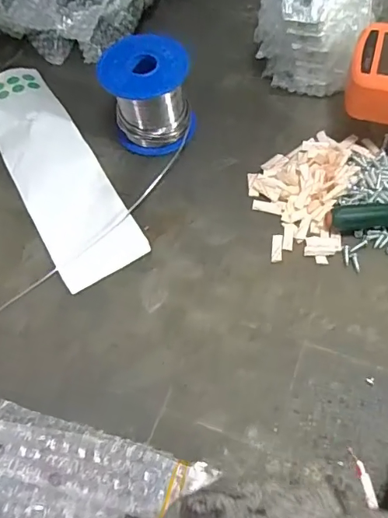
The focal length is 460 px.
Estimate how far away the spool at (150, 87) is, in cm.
34.5
